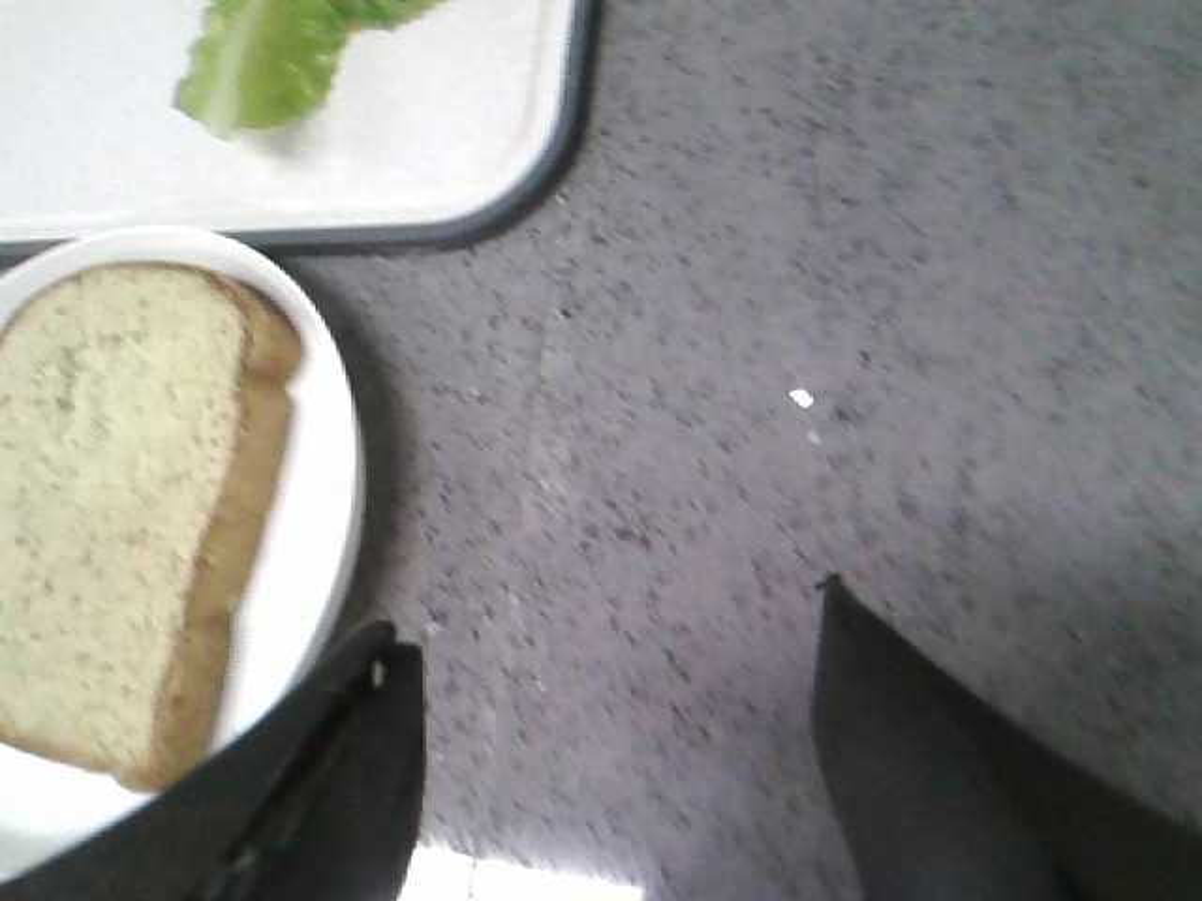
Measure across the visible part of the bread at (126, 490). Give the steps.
Actual size ≈ 14.1 cm
Edges: (82, 764), (163, 266)
Size in the image = sqrt((163 - 82)^2 + (764 - 266)^2) = 505 px
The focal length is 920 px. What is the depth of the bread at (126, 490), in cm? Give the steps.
Depth = focal length * actual size / size in the image = 920 * 14.1 / 505 = 25.7 cm
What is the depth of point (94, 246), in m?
0.287
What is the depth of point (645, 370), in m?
0.253
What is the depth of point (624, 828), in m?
0.211
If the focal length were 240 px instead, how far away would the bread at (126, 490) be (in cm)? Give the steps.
Depth = focal length * actual size / size in the image = 240 * 14.1 / 505 = 6.7 cm
